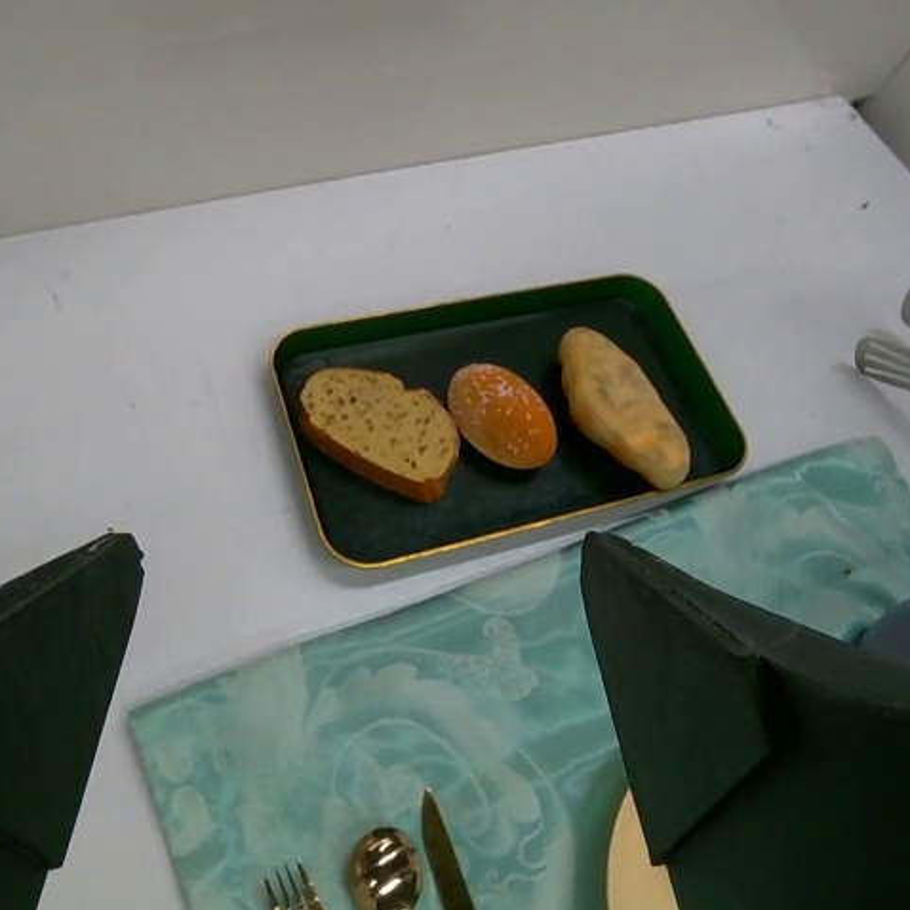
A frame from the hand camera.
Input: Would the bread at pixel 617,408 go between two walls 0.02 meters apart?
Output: no
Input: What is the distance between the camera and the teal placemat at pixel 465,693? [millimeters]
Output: 435 millimeters
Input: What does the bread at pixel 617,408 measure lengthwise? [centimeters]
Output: 12.7 centimeters
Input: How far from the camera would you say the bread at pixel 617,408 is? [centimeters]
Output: 49.1 centimeters
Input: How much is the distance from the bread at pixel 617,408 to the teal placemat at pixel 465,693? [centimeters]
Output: 20.9 centimeters
